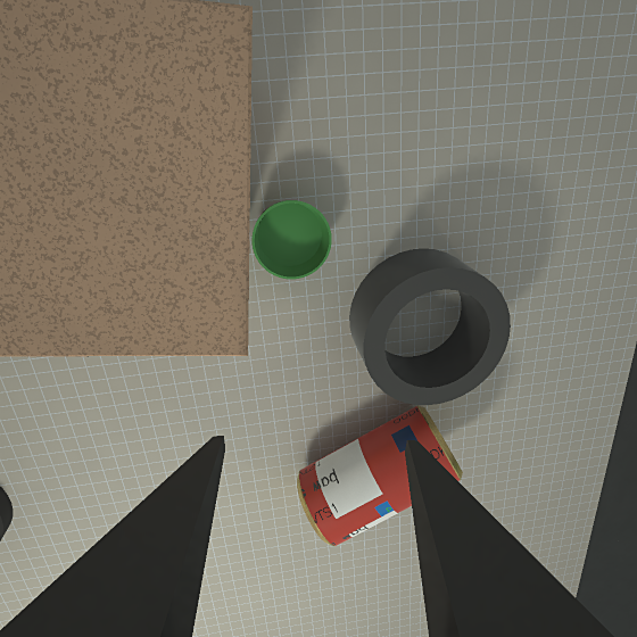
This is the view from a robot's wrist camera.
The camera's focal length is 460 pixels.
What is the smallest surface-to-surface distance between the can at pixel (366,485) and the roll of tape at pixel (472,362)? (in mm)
roughly 19 millimetres
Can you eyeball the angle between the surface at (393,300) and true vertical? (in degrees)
roughly 89 degrees
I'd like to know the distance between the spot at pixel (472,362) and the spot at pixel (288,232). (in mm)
roughly 163 millimetres
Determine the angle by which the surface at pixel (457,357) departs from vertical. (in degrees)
roughly 0 degrees
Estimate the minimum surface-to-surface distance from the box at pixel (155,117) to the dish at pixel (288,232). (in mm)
roughly 4 millimetres
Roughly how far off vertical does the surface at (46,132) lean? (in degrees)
roughly 90 degrees
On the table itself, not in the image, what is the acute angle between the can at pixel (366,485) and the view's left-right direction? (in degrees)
roughly 29 degrees
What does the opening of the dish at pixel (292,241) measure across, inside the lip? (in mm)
roughly 50 millimetres
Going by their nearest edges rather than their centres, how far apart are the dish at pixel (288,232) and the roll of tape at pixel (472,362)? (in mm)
roughly 39 millimetres
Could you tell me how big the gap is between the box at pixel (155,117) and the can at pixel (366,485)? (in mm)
roughly 193 millimetres
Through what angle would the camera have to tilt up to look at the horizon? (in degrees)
roughly 65 degrees
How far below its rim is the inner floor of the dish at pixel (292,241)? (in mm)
roughly 17 millimetres
